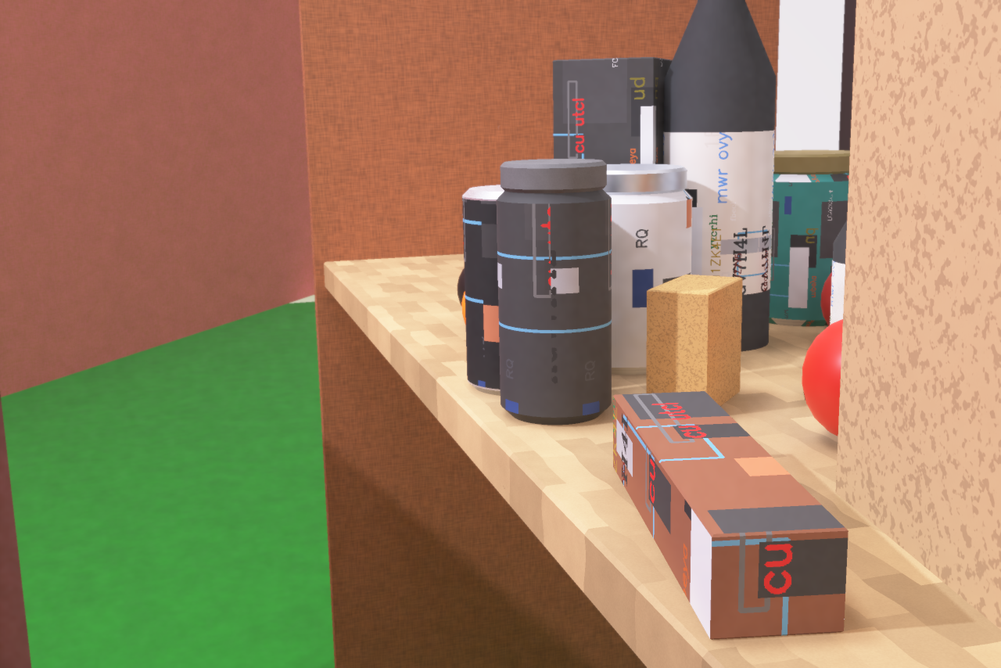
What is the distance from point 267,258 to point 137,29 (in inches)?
47.47

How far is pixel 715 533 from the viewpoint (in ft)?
1.179

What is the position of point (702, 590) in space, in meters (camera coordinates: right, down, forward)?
(0.067, 0.085, 0.373)

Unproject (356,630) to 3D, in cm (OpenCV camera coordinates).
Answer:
(-17.5, 35.9, 136.5)

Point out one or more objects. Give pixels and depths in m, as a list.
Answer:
- box [694, 336]: 0.614 m

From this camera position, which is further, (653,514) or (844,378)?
(844,378)

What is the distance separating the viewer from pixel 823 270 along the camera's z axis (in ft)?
2.773

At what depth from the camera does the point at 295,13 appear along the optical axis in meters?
5.038

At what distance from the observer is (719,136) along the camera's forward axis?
74.9 centimetres

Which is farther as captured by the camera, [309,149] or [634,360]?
[309,149]

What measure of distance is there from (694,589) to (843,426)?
0.141 m

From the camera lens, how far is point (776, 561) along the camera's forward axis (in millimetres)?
362

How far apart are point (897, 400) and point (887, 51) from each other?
13.4 cm

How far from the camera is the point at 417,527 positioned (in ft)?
4.466

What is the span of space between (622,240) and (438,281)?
17.32 inches

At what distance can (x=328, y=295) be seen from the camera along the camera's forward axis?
4.194ft

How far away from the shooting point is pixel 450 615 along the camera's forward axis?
1.395 m

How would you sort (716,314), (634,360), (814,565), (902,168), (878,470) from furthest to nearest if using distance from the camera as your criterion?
1. (634,360)
2. (716,314)
3. (878,470)
4. (902,168)
5. (814,565)
